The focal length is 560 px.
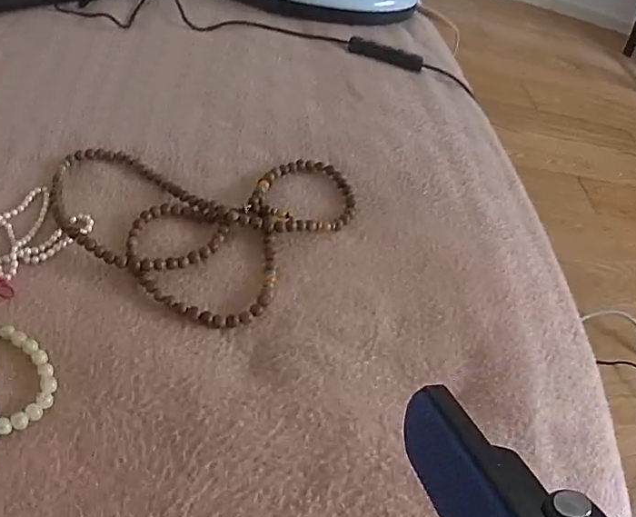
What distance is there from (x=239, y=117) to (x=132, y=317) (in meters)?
0.179

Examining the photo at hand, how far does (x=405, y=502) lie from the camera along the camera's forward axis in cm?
22.3

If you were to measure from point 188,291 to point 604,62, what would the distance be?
1.701 metres

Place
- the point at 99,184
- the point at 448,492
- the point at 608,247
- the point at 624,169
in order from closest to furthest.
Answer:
the point at 448,492, the point at 99,184, the point at 608,247, the point at 624,169

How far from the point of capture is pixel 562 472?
250mm

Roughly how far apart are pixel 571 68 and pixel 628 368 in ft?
3.244

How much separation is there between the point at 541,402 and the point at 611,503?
71 millimetres

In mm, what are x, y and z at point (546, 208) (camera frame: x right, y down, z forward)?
(414, -82, 944)

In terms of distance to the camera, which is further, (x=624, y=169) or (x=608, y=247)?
(x=624, y=169)

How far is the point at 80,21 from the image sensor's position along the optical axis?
0.445 m

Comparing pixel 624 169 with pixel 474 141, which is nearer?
pixel 474 141

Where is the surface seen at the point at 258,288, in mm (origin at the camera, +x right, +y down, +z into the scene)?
(-30, 15, 285)

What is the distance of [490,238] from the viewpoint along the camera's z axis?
1.138 ft

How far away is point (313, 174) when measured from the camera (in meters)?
0.352

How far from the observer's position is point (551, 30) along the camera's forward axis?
1.593 metres

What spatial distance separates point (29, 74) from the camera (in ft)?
1.232

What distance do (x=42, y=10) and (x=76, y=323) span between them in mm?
372

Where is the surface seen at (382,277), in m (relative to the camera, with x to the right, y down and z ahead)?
(0.036, 0.011, 0.308)

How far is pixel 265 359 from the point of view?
0.853 feet

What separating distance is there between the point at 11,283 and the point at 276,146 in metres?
0.191

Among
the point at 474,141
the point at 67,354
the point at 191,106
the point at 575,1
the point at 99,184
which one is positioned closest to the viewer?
the point at 67,354

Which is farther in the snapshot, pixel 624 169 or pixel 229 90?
pixel 624 169

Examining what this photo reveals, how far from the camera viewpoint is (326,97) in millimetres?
418
